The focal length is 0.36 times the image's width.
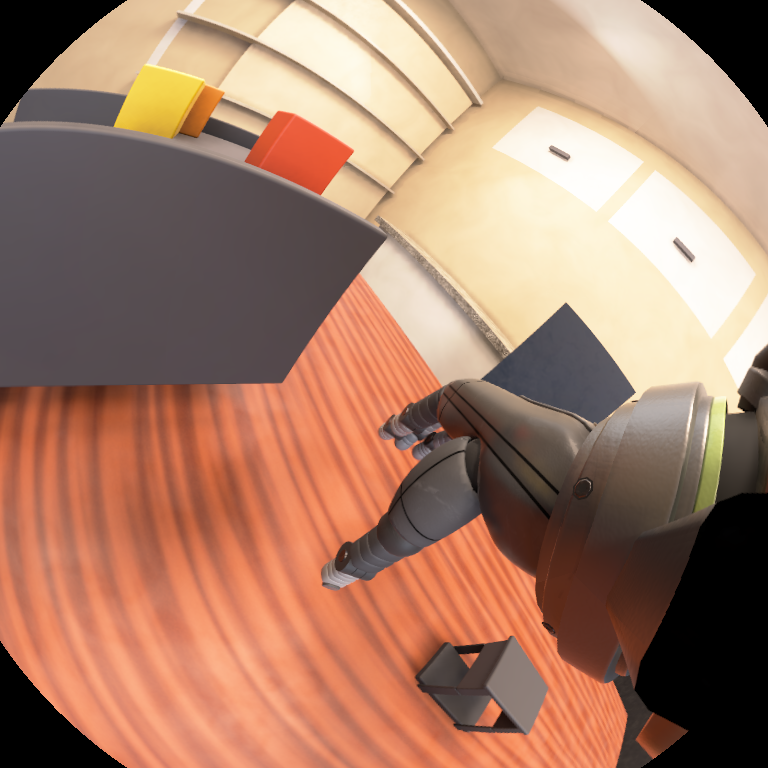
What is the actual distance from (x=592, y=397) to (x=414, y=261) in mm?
1389

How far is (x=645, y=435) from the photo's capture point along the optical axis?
0.028 metres

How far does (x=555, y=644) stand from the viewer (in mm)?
228

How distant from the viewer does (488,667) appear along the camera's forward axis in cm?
11.6

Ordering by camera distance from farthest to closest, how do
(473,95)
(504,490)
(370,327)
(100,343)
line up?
(473,95), (370,327), (100,343), (504,490)

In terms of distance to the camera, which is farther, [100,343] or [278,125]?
[278,125]

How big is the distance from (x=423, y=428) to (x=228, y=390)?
0.174 m

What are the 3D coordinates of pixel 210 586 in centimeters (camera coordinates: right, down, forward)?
(-10.5, 12.2, 11.3)

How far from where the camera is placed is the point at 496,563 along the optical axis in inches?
11.29

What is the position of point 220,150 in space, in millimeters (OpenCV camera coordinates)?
(-134, -192, 143)

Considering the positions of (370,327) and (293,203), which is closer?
(293,203)

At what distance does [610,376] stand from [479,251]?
4.497 ft

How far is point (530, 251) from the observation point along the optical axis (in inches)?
60.87

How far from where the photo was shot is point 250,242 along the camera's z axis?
0.091m

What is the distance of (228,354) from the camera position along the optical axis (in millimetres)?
134

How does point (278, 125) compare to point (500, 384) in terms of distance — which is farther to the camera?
point (500, 384)

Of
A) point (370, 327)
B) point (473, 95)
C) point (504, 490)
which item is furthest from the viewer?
point (473, 95)

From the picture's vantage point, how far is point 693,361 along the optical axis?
0.893m

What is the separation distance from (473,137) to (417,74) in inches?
30.14

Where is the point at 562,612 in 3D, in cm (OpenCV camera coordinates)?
(3.0, 3.9, 2.9)

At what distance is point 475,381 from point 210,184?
12.3 cm

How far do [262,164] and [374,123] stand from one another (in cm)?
244.2

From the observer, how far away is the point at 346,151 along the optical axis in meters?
0.133
